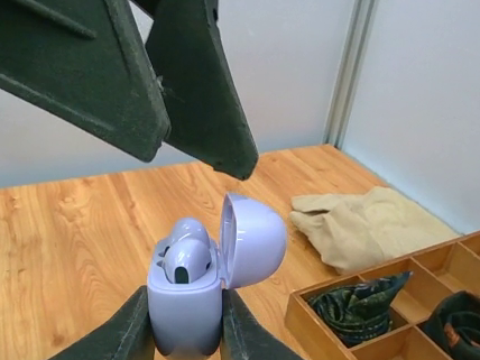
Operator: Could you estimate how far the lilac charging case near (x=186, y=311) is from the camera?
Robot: roughly 111 mm
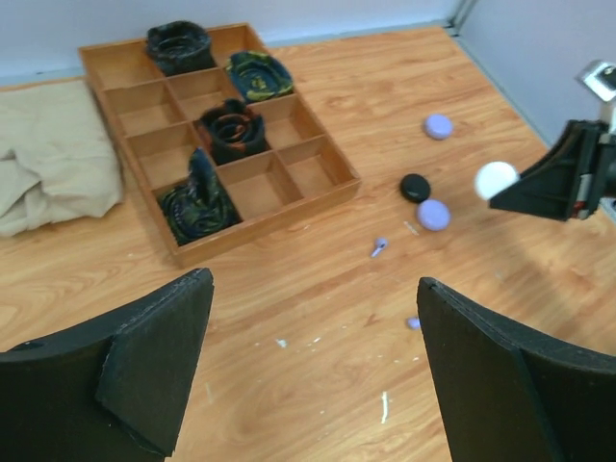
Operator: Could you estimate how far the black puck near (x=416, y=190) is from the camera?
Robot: roughly 563 mm
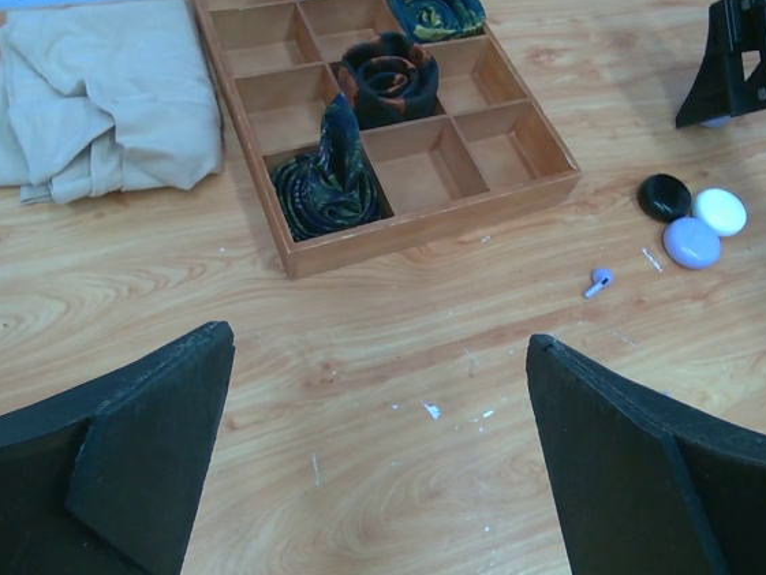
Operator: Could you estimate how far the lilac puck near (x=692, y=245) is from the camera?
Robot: roughly 469 mm
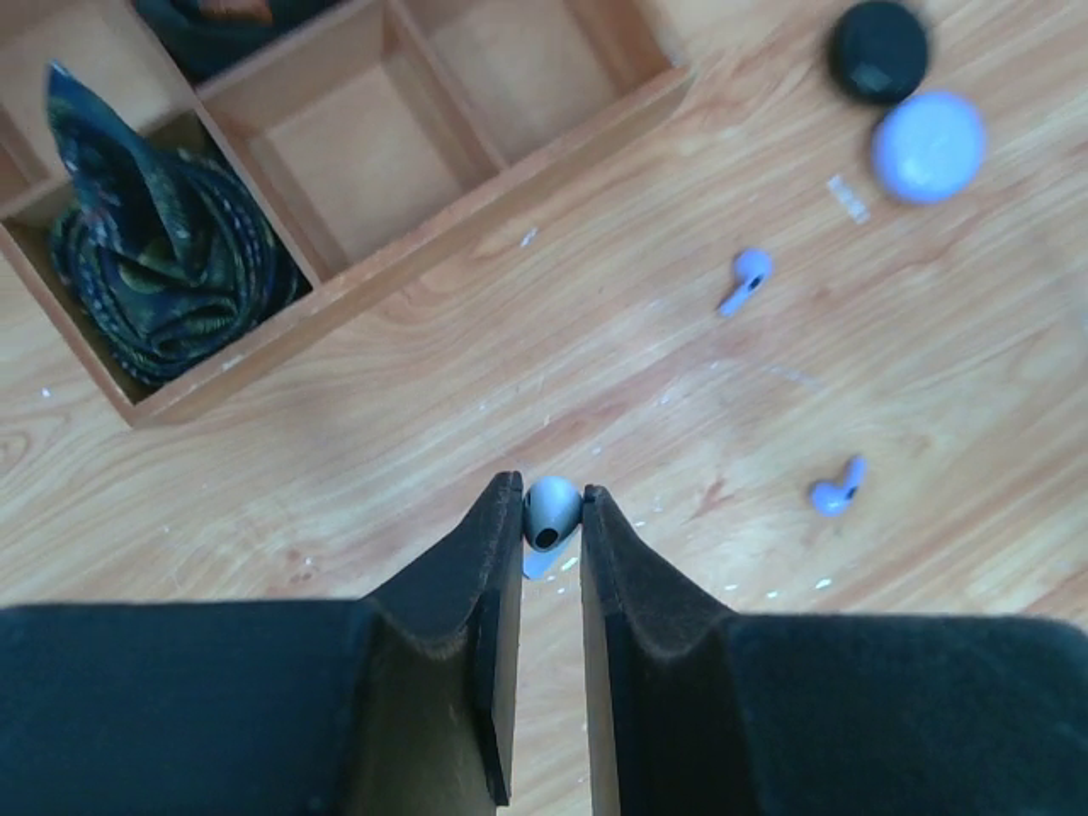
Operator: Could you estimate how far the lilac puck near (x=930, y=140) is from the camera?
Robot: roughly 301 mm
